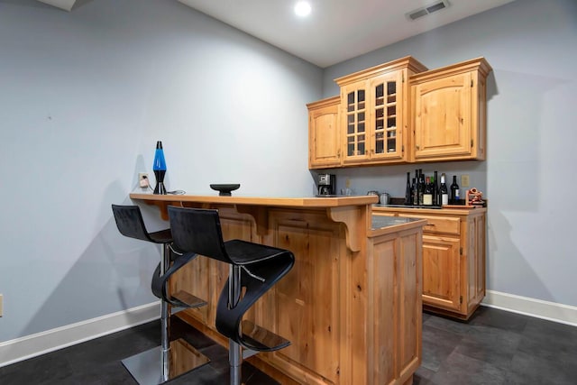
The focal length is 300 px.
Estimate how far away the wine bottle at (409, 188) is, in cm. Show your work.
Edge pixels: (408, 172), (408, 205)
True size ≈ 37.7 cm
Apparent size = 205 − 172 = 33 px
Distance = focal length × true size / apparent size = 300 × 37.7 / 33 = 342.7 cm
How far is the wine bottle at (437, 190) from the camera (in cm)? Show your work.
Edge pixels: (434, 170), (436, 206)
True size ≈ 37.6 cm
Apparent size = √((436 − 434)² + (206 − 170)²) = 36 px
Distance = focal length × true size / apparent size = 300 × 37.6 / 36 = 313.3 cm
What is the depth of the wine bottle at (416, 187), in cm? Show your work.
Edge pixels: (416, 169), (415, 205)
True size ≈ 39.8 cm
Apparent size = √((416 − 415)² + (205 − 169)²) = 36 px
Distance = focal length × true size / apparent size = 300 × 39.8 / 36 = 331.7 cm
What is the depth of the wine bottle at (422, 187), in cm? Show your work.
Edge pixels: (421, 170), (420, 205)
True size ≈ 37.8 cm
Apparent size = √((421 − 420)² + (205 − 170)²) = 35 px
Distance = focal length × true size / apparent size = 300 × 37.8 / 35 = 324.0 cm
